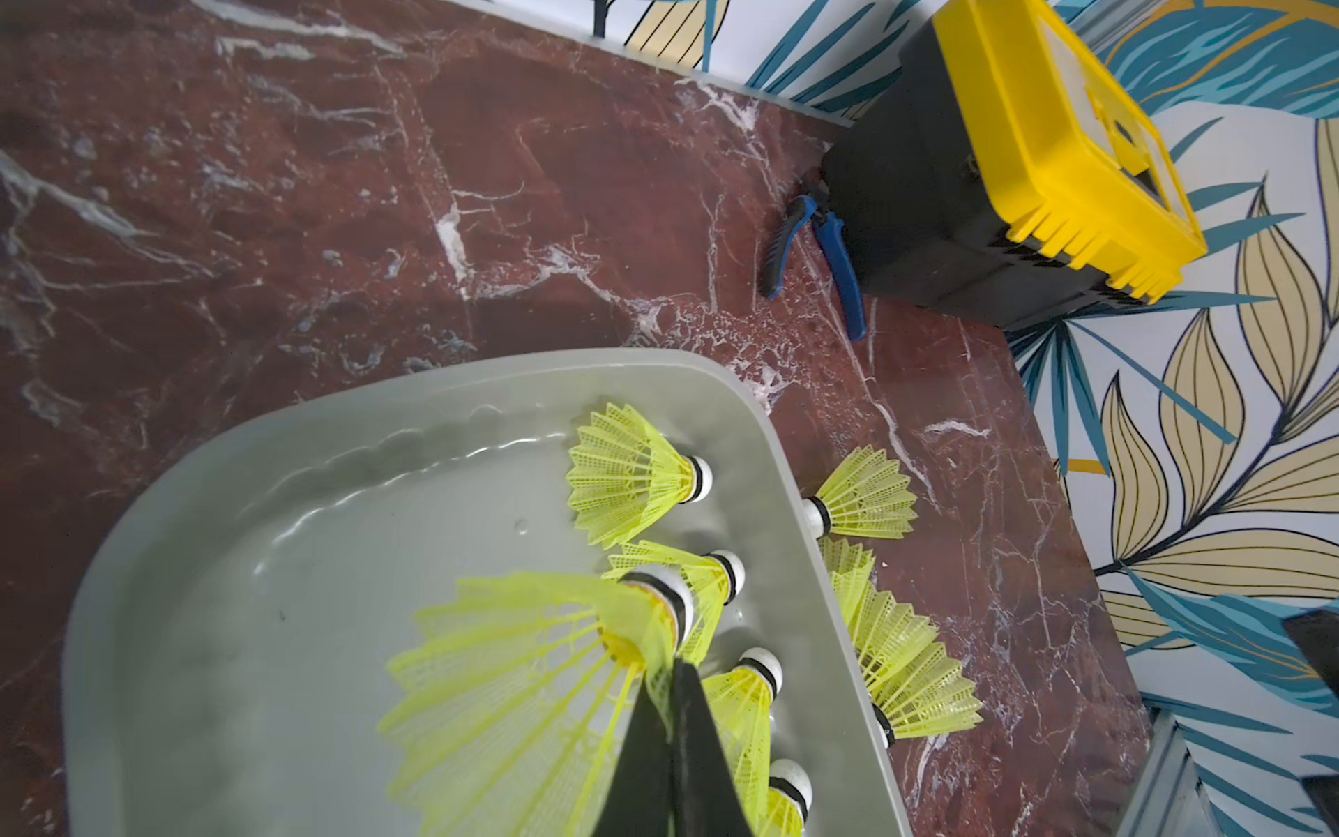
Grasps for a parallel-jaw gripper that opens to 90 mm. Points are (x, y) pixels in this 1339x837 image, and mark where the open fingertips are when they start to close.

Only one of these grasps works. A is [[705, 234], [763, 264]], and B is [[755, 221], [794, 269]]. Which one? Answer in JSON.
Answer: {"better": "B", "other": "finger_hits_object"}

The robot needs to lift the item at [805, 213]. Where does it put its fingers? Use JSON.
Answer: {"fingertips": [[750, 229], [801, 256]]}

